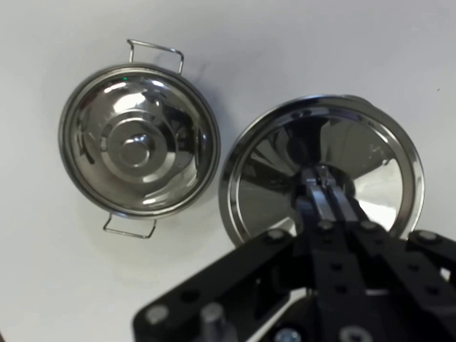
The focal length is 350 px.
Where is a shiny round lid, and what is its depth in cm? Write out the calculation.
Position in the image: (140, 136)
Edges: (60, 140), (219, 140)
Apparent size = 219 − 60 = 159 px
Real size ≈ 9.8 cm
Depth = focal length × real size ÷ apparent size = 350 × 9.8 ÷ 159 = 21.6 cm
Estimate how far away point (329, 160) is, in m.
0.183
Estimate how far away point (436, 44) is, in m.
0.246
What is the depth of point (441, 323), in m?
0.076
